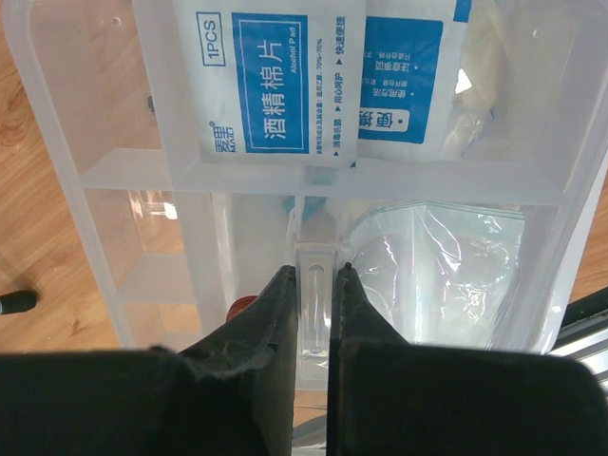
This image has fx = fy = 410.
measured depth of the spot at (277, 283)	0.12m
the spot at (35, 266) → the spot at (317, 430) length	0.31m
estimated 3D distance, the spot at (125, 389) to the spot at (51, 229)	0.39m
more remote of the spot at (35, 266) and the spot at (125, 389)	the spot at (35, 266)
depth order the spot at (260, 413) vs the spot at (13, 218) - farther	the spot at (13, 218)
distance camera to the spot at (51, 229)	0.36m
